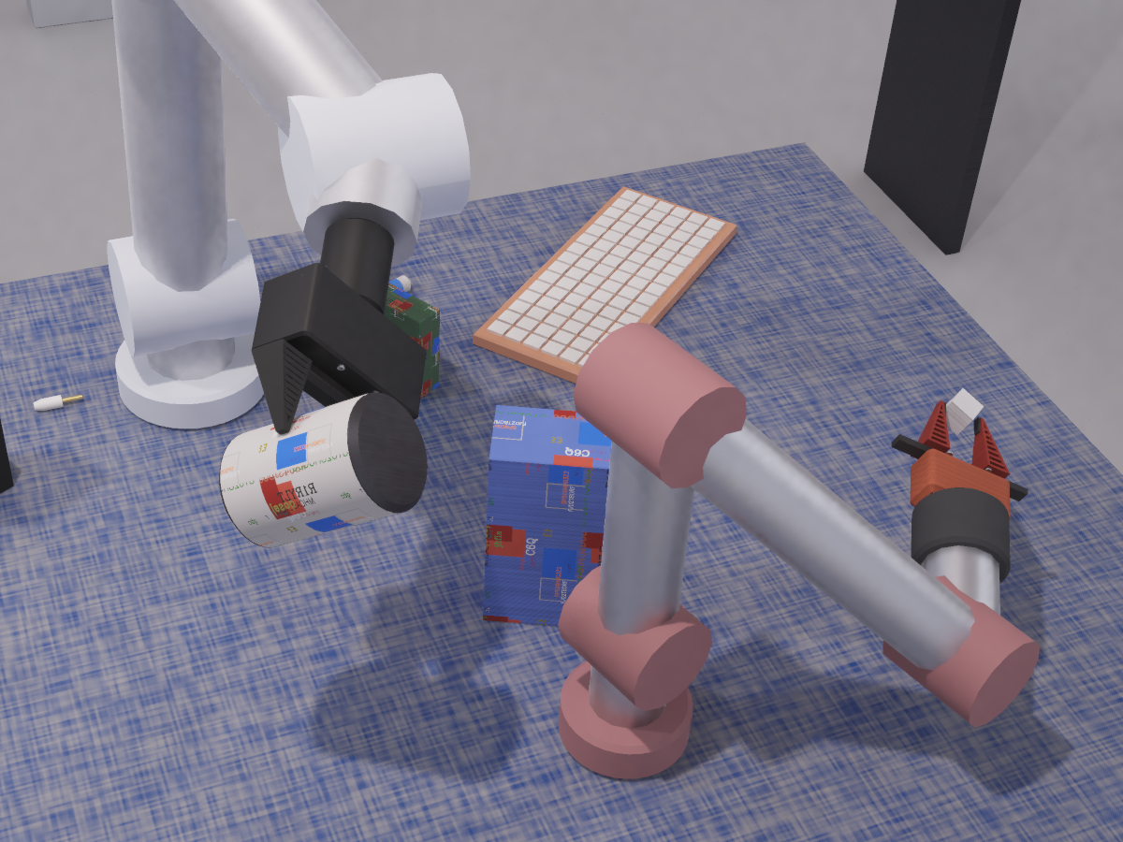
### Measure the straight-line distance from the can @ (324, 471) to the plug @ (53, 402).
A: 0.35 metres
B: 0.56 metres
B: 0.56 metres

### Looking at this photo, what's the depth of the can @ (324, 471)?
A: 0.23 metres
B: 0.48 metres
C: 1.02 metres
C: 1.02 metres

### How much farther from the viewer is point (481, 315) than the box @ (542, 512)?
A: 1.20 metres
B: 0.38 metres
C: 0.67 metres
B: 0.38 metres

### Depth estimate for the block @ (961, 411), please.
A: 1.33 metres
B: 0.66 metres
A: 1.33 metres

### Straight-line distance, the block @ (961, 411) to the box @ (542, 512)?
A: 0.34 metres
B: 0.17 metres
A: 0.34 metres

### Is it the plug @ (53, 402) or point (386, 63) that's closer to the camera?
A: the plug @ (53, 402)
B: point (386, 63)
A: the plug @ (53, 402)

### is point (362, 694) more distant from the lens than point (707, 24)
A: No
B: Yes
A: No

